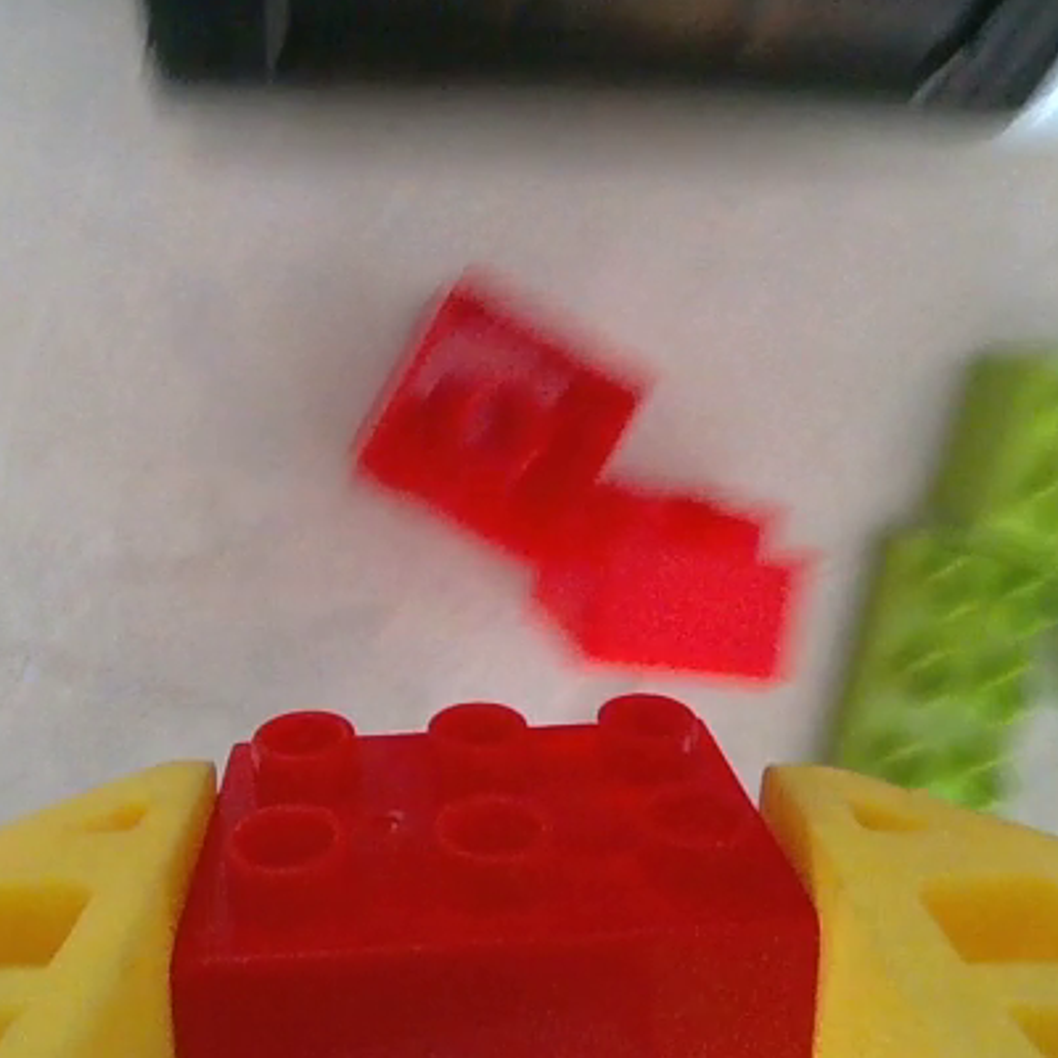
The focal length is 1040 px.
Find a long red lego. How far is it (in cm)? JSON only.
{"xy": [485, 890], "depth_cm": 7.6}
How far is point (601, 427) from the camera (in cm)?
14.6
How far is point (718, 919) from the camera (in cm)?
7.3
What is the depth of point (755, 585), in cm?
14.5
